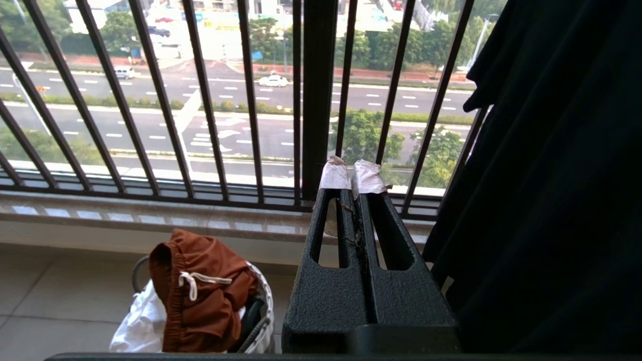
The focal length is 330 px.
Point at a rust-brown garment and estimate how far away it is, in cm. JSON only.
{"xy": [203, 322], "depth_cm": 76.9}
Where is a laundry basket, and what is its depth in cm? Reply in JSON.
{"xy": [257, 345], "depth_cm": 80.0}
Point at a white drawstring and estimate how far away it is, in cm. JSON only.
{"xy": [190, 276], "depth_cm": 79.2}
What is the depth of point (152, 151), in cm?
109.3
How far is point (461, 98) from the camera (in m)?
0.897
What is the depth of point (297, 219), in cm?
119.2
